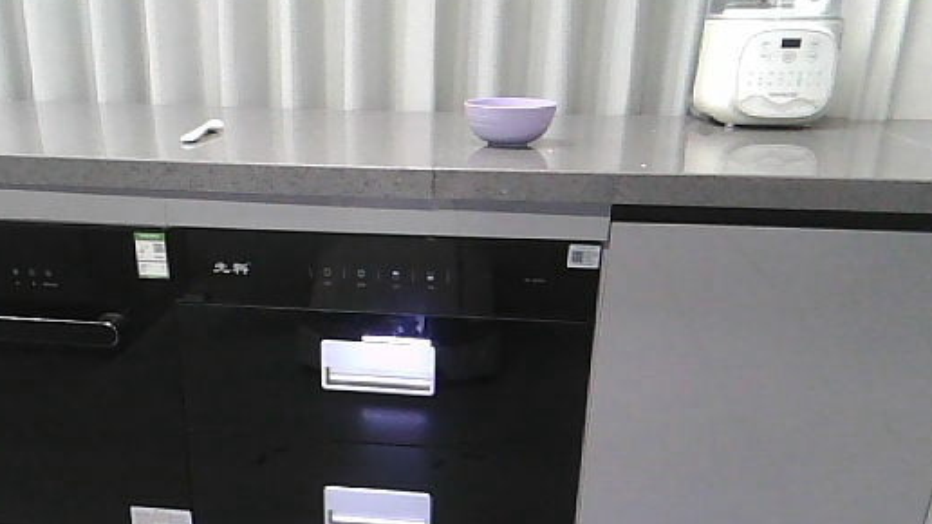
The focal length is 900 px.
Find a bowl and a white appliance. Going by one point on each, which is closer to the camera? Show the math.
Bowl: pixel (499, 120), depth ≈ 124.7 cm
White appliance: pixel (768, 53), depth ≈ 140.2 cm
Comparison: 124.7 < 140.2
Closer: bowl
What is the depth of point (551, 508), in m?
1.320
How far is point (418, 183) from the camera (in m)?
1.140
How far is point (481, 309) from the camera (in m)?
1.213
